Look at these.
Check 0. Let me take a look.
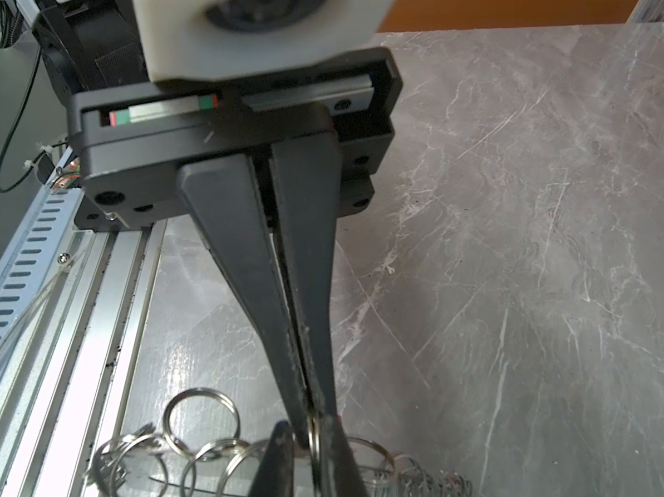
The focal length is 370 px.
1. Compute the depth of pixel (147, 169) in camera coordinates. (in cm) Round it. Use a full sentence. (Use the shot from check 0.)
As far as I can tell, pixel (147, 169) is 10 centimetres from the camera.
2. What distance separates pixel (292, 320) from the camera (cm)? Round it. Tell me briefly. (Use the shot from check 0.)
From the lens, pixel (292, 320) is about 11 centimetres away.
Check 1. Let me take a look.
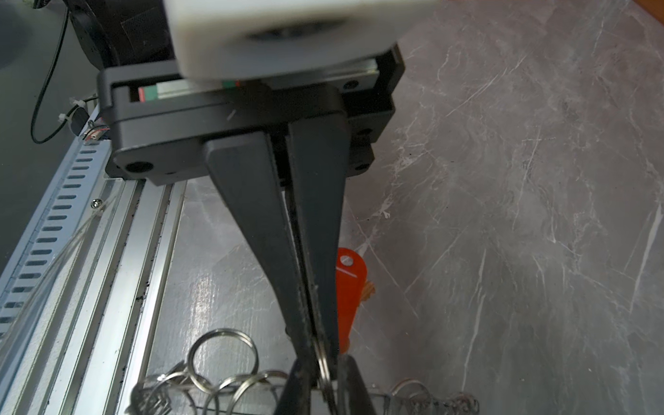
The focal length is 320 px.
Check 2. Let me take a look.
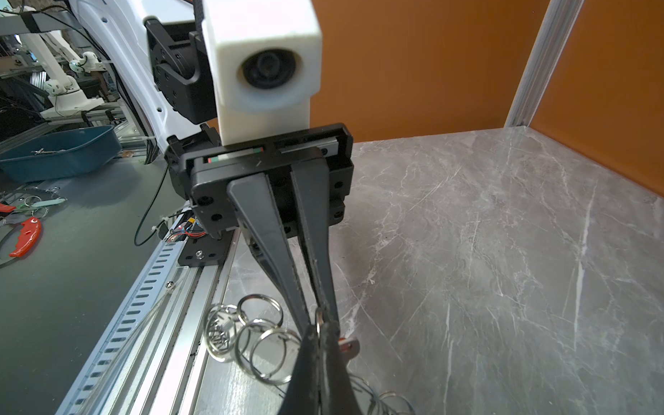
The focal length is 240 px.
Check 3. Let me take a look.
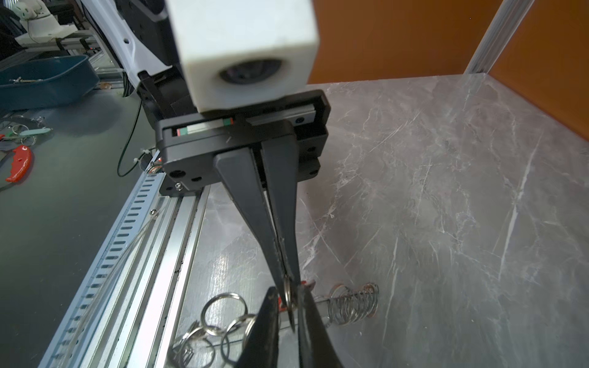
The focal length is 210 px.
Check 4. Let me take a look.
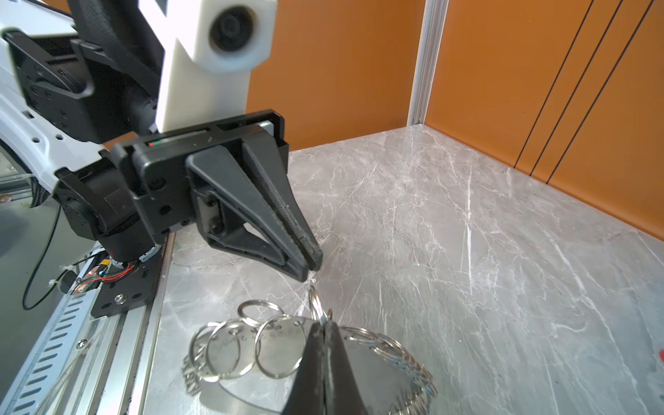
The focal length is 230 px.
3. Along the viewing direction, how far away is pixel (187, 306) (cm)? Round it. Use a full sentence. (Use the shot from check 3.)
From where the picture was taken, pixel (187, 306) is about 24 centimetres away.
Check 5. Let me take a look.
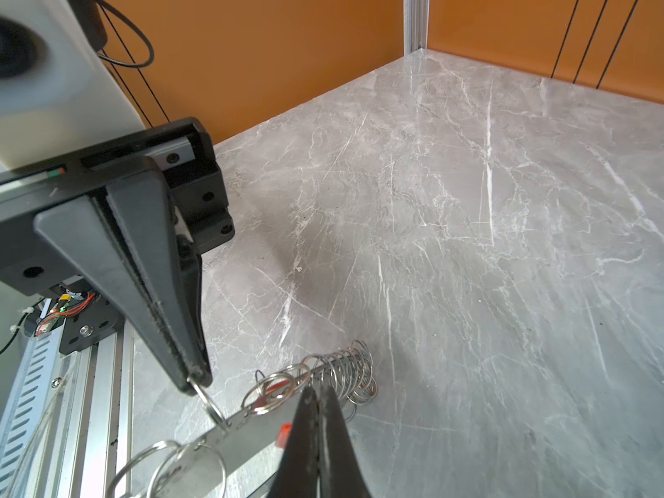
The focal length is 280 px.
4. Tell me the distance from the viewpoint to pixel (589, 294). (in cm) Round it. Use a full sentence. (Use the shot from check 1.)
Seen from the camera, pixel (589, 294) lies at a depth of 28 centimetres.
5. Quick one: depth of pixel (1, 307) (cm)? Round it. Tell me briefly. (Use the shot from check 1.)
Pixel (1, 307) has a depth from the camera of 25 centimetres.
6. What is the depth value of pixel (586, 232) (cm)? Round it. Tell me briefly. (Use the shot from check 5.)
Pixel (586, 232) lies at roughly 28 centimetres from the camera.
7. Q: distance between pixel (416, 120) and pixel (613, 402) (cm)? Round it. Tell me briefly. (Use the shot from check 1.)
The Euclidean distance from pixel (416, 120) to pixel (613, 402) measures 28 centimetres.
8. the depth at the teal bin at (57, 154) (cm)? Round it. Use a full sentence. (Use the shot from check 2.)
In camera coordinates, the teal bin at (57, 154) has a depth of 51 centimetres.
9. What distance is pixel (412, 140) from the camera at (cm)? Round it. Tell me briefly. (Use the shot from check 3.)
Pixel (412, 140) appears at a camera distance of 41 centimetres.
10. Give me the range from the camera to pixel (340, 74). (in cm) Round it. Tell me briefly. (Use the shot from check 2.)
Pixel (340, 74) is at a depth of 59 centimetres.
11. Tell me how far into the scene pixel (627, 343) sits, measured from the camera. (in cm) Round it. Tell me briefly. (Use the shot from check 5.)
In camera coordinates, pixel (627, 343) has a depth of 22 centimetres.
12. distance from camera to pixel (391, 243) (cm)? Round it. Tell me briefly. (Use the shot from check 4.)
The camera is separated from pixel (391, 243) by 37 centimetres.
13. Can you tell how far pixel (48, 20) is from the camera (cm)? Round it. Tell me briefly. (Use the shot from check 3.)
Looking through the camera, pixel (48, 20) is about 83 centimetres away.
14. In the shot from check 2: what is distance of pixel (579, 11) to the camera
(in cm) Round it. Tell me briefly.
The photo places pixel (579, 11) at a depth of 54 centimetres.
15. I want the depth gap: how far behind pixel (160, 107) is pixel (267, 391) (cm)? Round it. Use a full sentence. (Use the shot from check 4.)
Taking pixel (160, 107) as the reference, pixel (267, 391) is farther away by 11 centimetres.
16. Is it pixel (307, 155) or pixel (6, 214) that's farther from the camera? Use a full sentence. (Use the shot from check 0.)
Of pixel (307, 155) and pixel (6, 214), the one with the larger depth is pixel (6, 214).
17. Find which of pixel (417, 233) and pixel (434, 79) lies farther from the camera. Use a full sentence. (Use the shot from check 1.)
Of pixel (417, 233) and pixel (434, 79), the one sitting further away is pixel (434, 79).
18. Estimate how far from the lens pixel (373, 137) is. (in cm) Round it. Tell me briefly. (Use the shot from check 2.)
Measured from the camera, pixel (373, 137) is 69 centimetres away.
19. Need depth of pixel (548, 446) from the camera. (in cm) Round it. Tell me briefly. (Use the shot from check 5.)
The distance between the lens and pixel (548, 446) is 19 centimetres.
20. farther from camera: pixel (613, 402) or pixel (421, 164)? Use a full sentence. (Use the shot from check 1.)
Of pixel (613, 402) and pixel (421, 164), the more distant from the viewpoint is pixel (421, 164).
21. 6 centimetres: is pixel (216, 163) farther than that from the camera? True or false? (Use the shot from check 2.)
True.
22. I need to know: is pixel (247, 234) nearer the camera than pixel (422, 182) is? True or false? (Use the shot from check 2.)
True.
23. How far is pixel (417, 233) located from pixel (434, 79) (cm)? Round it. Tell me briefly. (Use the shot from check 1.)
The estimated distance from pixel (434, 79) to pixel (417, 233) is 23 centimetres.
